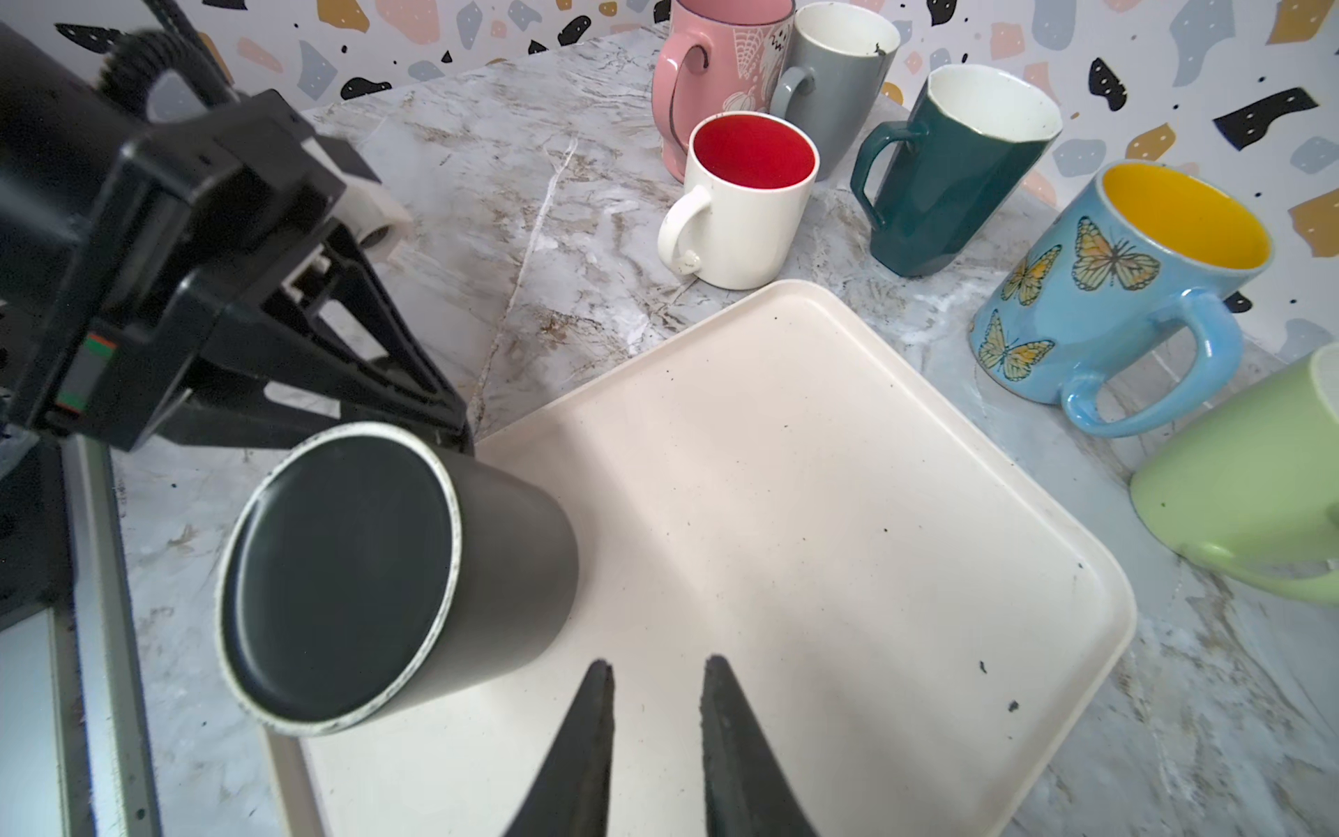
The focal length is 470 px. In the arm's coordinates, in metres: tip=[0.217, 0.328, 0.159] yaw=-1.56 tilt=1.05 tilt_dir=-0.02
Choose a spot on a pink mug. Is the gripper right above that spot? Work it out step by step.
Pink mug: at (727, 42)
Going straight down, the gripper lands at: (637, 719)
Gap right in the picture ≈ 0.051 m
Gap up in the picture ≈ 0.354 m
Picture right, in the arm's axes = (cos(yaw), sin(yaw)) = (cos(-1.56), sin(-1.56)) = (0.011, -1.000)
Picture up, in the arm's axes = (-sin(yaw), cos(yaw)) = (1.000, 0.011)
Move = gap right × picture right + gap up × picture up = 0.051 × (0.011, -1.000) + 0.354 × (1.000, 0.011) = (0.355, -0.047) m
New position = tip + move = (0.217, 0.328) + (0.355, -0.047) = (0.572, 0.281) m
Length of the move = √(0.355² + (-0.047)²) = 0.358 m
Lined up (within 0.02 m)? 0.358 ≥ 0.02, so no
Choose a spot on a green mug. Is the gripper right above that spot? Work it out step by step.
Green mug: at (1211, 489)
Going straight down, the gripper lands at: (637, 719)
Gap right in the picture ≈ 0.295 m
Gap up in the picture ≈ 0.091 m
Picture right, in the arm's axes = (cos(yaw), sin(yaw)) = (cos(-1.56), sin(-1.56)) = (0.011, -1.000)
Picture up, in the arm's axes = (-sin(yaw), cos(yaw)) = (1.000, 0.011)
Move = gap right × picture right + gap up × picture up = 0.295 × (0.011, -1.000) + 0.091 × (1.000, 0.011) = (0.094, -0.294) m
New position = tip + move = (0.217, 0.328) + (0.094, -0.294) = (0.311, 0.034) m
Length of the move = √(0.094² + (-0.294)²) = 0.309 m
Lined up (within 0.02 m)? 0.309 ≥ 0.02, so no
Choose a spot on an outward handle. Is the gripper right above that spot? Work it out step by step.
Outward handle: at (895, 132)
Going straight down, the gripper lands at: (637, 719)
Gap right in the picture ≈ 0.153 m
Gap up in the picture ≈ 0.287 m
Picture right, in the arm's axes = (cos(yaw), sin(yaw)) = (cos(-1.56), sin(-1.56)) = (0.011, -1.000)
Picture up, in the arm's axes = (-sin(yaw), cos(yaw)) = (1.000, 0.011)
Move = gap right × picture right + gap up × picture up = 0.153 × (0.011, -1.000) + 0.287 × (1.000, 0.011) = (0.289, -0.150) m
New position = tip + move = (0.217, 0.328) + (0.289, -0.150) = (0.506, 0.178) m
Length of the move = √(0.289² + (-0.150)²) = 0.326 m
Lined up (within 0.02 m)? 0.326 ≥ 0.02, so no
